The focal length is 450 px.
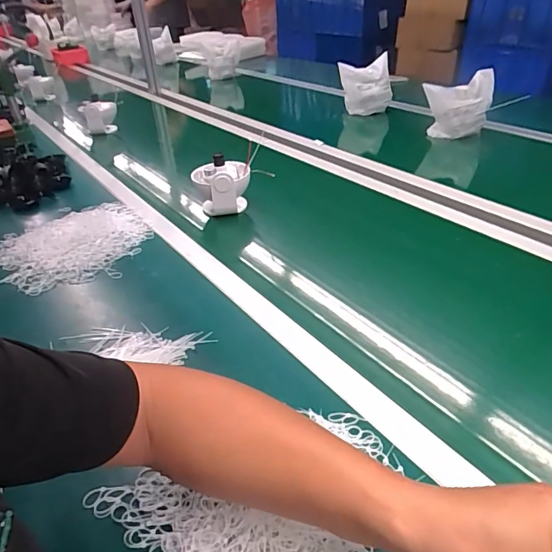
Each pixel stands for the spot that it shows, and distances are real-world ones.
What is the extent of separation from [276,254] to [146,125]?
0.740m

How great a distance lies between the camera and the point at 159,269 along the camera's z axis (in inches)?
29.24

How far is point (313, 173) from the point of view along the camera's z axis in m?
1.086

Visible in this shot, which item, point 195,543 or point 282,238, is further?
point 282,238

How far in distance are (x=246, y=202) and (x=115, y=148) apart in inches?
29.89

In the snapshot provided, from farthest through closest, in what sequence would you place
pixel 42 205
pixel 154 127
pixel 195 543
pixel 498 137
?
pixel 154 127, pixel 498 137, pixel 42 205, pixel 195 543

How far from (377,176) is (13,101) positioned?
1.092 metres

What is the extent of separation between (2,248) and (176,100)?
1.022 metres

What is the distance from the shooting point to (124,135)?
1.410 metres

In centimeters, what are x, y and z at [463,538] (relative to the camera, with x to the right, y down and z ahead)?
(10.3, 14.4, 24.8)

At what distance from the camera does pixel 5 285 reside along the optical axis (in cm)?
72.3

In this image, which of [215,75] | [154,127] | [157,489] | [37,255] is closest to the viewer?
[157,489]

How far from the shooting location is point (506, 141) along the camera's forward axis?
1.185 meters

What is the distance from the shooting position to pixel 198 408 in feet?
1.110

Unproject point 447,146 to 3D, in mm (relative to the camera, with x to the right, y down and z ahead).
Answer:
(450, -341, 1204)

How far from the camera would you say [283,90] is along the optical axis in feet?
6.568

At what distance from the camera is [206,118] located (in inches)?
59.79

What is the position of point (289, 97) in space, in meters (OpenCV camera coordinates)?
(0.060, -0.799, 2.020)

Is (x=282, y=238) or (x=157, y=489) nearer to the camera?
(x=157, y=489)

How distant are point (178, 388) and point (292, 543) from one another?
15.7 centimetres

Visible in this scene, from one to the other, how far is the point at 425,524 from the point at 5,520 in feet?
0.815

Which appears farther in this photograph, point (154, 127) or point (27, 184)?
point (154, 127)

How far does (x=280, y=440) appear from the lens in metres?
0.314
